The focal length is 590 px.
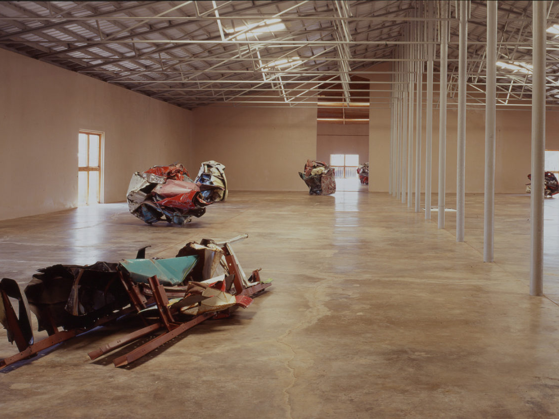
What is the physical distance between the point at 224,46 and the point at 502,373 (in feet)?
58.0

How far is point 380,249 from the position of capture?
365 inches

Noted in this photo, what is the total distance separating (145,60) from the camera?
1975 centimetres

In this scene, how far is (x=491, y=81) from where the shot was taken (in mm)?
7163

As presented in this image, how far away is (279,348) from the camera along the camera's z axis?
420 cm

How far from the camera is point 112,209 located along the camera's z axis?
18081mm

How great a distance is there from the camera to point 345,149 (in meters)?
42.5

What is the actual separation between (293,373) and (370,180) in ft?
89.1

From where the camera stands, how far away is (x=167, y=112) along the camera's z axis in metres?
27.6

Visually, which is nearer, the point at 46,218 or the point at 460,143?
the point at 460,143

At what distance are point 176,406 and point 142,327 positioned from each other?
1.76 m

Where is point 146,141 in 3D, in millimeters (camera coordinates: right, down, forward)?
(-5411, -2793, 24897)

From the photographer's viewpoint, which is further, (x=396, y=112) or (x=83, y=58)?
(x=396, y=112)

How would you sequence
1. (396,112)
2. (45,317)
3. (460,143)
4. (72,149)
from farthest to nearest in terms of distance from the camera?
(396,112) > (72,149) > (460,143) > (45,317)

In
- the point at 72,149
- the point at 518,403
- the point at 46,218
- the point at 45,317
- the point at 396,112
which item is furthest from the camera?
the point at 396,112

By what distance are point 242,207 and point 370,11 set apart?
26.5ft

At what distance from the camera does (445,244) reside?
973 centimetres

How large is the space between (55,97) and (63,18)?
6.07 metres

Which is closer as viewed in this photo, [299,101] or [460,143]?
[460,143]

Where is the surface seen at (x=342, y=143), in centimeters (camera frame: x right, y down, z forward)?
(459, -480, 4235)

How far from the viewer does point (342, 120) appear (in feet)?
129

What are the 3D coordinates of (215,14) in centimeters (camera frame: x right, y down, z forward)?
(-155, -480, 1476)

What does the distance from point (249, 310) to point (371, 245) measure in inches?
186
